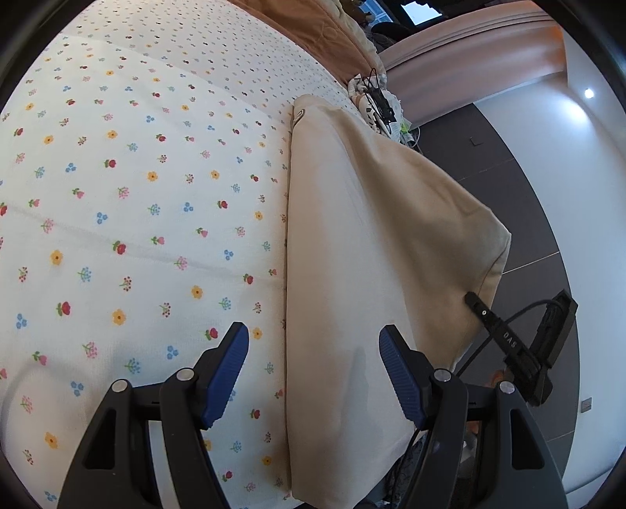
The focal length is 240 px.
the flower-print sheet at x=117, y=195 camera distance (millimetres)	103
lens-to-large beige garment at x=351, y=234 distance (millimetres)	198
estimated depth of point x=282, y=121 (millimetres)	275
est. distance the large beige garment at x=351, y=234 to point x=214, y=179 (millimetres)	119
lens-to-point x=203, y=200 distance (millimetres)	153
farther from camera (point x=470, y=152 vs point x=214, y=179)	point x=470, y=152
